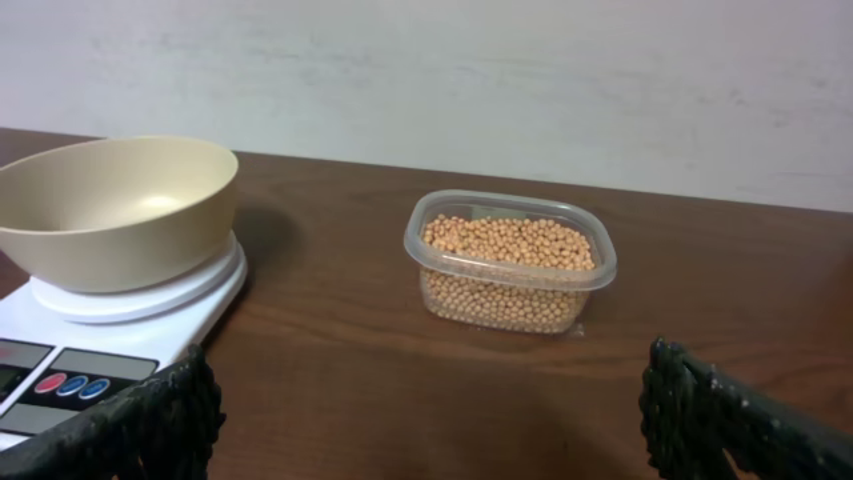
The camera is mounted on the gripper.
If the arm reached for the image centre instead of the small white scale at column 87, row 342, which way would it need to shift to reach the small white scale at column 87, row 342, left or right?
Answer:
Left
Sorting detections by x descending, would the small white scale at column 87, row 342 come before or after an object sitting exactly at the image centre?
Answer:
After
